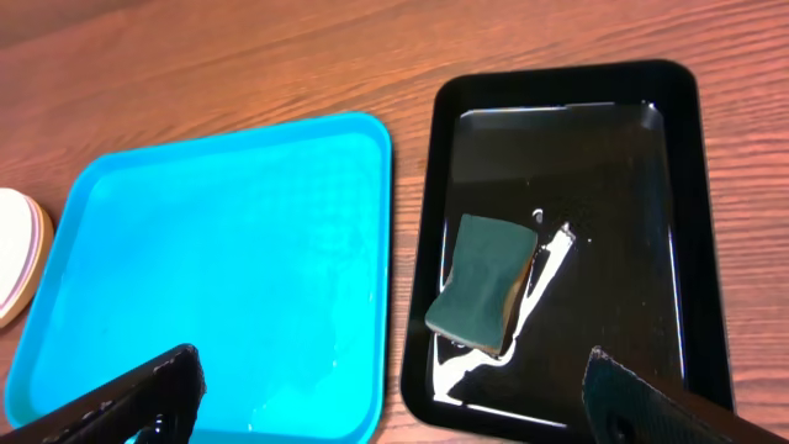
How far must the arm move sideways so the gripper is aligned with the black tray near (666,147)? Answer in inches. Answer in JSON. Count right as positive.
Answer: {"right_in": 8.2}
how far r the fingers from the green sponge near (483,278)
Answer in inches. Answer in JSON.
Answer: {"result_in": 7.7}
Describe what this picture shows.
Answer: A blue tray and a black tray sit side by side on a wooden surface, with a sponge and a white streak in the black one and part of a round object at the left edge.
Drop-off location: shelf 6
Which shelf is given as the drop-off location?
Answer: The drop-off location is shelf 6.
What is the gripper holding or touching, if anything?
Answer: Nothing that can be seen.
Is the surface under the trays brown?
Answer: Yes, the surface under the trays is brown.
